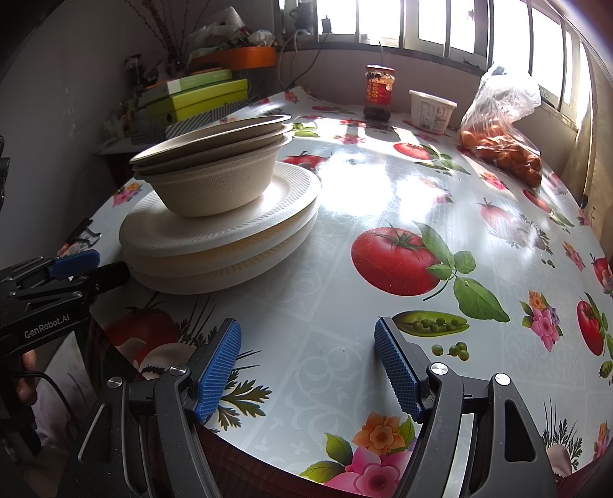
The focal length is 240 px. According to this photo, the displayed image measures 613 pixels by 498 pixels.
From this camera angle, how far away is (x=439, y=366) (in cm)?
6.9

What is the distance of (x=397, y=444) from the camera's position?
0.077 meters

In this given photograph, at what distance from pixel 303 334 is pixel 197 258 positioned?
7.0 centimetres

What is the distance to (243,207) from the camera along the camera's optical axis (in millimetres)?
163

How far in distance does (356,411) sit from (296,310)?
65mm

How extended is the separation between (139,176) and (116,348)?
110 millimetres

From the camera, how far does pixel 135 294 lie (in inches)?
5.47

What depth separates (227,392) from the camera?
9.7 centimetres

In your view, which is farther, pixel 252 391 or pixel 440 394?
pixel 252 391

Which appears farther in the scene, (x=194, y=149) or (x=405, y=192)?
(x=405, y=192)

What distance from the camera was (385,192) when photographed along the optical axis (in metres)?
0.221

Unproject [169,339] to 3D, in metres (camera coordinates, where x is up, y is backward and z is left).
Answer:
(-0.047, -0.117, 0.081)

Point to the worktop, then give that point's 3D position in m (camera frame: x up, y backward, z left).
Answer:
(383, 214), at (0.039, -0.195, -0.067)

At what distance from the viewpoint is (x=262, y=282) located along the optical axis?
146 millimetres

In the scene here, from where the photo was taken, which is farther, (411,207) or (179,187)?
(411,207)

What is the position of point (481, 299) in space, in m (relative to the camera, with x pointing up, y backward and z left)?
(-0.028, -0.129, -0.123)

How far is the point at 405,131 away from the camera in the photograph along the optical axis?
40.1cm

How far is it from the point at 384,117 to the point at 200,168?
1.625ft
